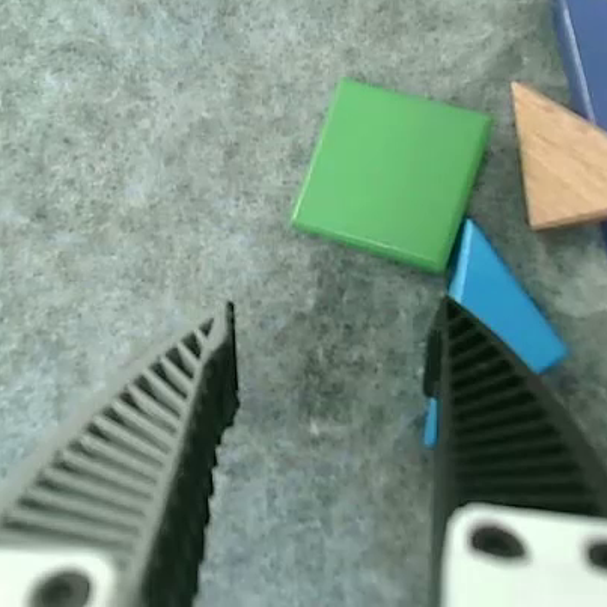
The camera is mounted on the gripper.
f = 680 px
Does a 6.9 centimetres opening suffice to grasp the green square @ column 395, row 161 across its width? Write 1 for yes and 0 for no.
1

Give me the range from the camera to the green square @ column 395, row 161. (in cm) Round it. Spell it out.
fourteen centimetres

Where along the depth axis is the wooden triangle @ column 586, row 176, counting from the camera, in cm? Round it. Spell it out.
thirteen centimetres

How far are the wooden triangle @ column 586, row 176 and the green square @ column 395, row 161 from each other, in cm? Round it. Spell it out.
four centimetres

